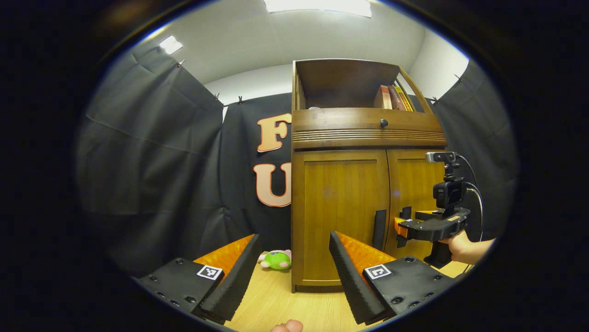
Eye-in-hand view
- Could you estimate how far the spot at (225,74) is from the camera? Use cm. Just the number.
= 201.4
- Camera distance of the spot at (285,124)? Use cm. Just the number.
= 102.6
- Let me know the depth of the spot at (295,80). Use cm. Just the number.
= 55.2
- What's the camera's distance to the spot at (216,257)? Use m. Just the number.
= 0.086
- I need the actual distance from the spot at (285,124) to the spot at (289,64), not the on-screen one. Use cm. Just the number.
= 173.1
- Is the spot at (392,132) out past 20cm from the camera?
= Yes
